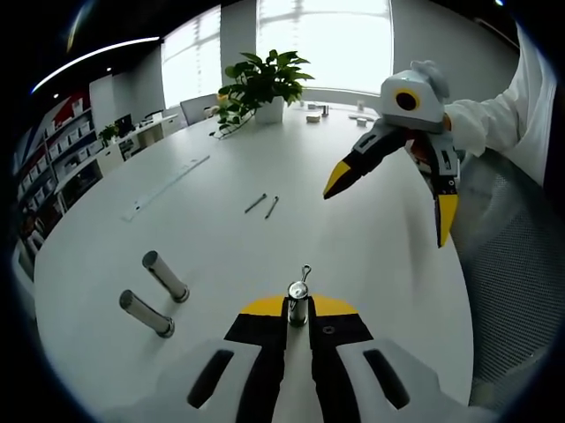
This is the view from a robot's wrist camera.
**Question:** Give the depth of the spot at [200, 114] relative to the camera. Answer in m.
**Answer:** About 1.307 meters from the camera.

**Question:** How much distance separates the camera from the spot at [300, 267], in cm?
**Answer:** 20.2 centimeters from the camera.

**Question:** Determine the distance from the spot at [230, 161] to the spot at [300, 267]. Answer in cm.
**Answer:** Roughly 34.2 centimeters.

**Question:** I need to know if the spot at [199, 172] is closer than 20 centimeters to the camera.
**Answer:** Nope.

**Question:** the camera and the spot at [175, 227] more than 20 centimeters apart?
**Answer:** Yep.

